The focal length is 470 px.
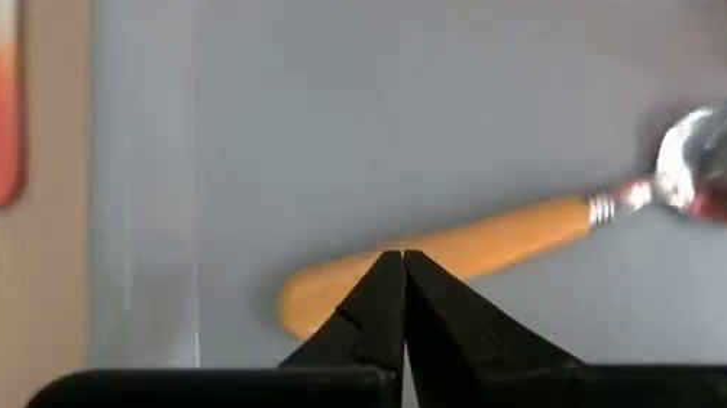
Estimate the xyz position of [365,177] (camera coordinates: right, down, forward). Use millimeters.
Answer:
(1, -8, 136)

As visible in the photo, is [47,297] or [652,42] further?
[652,42]

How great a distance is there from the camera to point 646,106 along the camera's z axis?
0.151 meters

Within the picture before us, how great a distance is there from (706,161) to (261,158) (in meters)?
0.139

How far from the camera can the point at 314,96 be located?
0.455ft

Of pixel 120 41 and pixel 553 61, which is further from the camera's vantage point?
pixel 553 61

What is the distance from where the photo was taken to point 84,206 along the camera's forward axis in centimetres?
13.0

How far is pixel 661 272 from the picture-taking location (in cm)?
14.2

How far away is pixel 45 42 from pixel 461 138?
0.420 feet

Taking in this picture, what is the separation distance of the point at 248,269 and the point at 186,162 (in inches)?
1.33

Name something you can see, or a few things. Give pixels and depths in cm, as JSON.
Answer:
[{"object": "spoon", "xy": [571, 210], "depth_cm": 13.6}]

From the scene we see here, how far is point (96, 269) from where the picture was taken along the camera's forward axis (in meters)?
0.119

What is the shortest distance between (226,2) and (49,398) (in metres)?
0.130

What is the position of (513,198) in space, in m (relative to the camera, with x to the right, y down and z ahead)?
(0.045, -0.002, 0.140)

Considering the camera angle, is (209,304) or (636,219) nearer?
(209,304)

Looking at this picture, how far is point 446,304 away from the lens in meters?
0.078

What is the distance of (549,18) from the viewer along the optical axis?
5.98 inches

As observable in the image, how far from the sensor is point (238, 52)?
0.138 m
